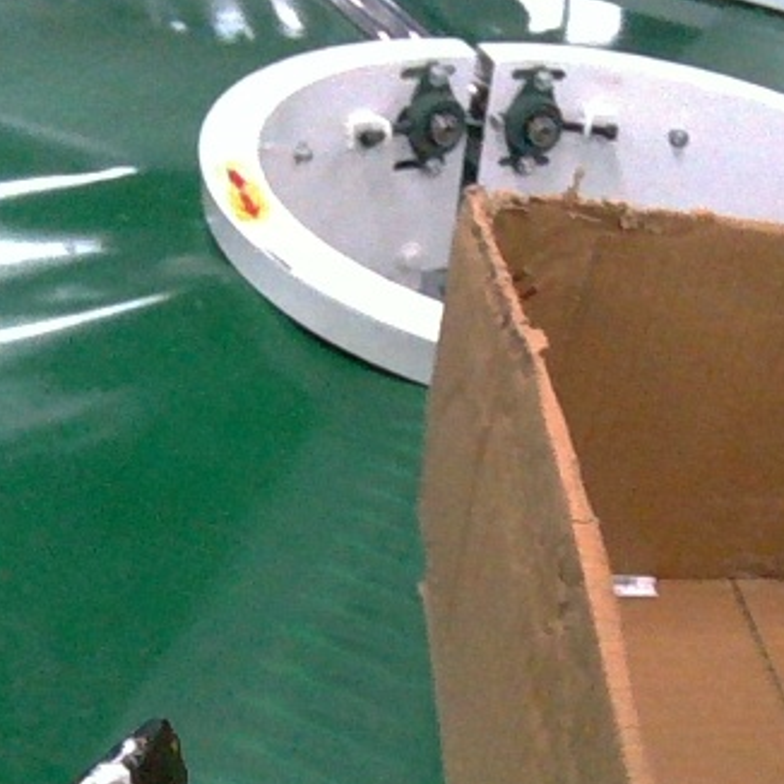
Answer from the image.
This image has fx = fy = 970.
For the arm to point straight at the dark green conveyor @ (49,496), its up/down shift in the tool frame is 15.5 centimetres down.
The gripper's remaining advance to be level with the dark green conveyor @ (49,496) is 34.1 centimetres.
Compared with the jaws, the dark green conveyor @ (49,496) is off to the left.
